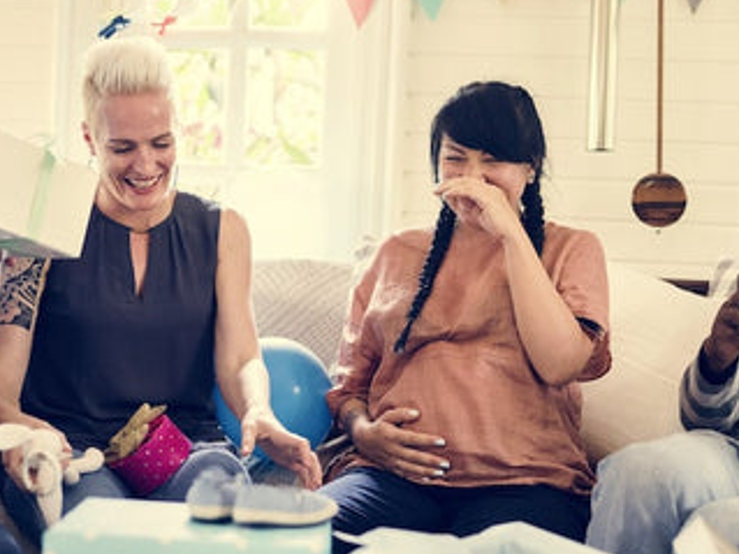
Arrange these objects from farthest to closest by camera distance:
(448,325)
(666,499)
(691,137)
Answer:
(691,137) → (448,325) → (666,499)

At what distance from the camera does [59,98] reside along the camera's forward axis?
370 cm

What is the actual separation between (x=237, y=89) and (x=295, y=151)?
0.24 meters

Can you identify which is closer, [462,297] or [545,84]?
[462,297]

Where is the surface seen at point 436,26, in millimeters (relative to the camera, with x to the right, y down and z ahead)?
(185, -688, 3566)

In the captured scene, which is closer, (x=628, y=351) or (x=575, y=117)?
(x=628, y=351)

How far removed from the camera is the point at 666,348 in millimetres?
2440

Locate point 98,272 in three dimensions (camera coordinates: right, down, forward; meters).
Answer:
(-0.44, -0.01, 2.10)

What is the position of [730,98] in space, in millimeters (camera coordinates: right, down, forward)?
(974, -481, 3487)

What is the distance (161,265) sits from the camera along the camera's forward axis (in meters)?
2.13

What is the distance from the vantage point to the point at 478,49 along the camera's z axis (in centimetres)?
356

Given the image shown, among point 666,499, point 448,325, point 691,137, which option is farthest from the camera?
point 691,137

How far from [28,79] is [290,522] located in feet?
9.23

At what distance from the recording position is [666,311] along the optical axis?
98.8 inches

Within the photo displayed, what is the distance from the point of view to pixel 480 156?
7.18ft

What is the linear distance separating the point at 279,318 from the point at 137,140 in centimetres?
71

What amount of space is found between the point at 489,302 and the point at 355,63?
1600 millimetres

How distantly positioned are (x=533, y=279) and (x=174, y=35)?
1.93m

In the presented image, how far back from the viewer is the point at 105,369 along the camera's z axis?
2.04m

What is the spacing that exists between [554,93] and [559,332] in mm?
1610

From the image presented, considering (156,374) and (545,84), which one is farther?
(545,84)

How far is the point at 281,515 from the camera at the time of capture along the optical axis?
3.87 ft

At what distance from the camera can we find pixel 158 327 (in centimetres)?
208
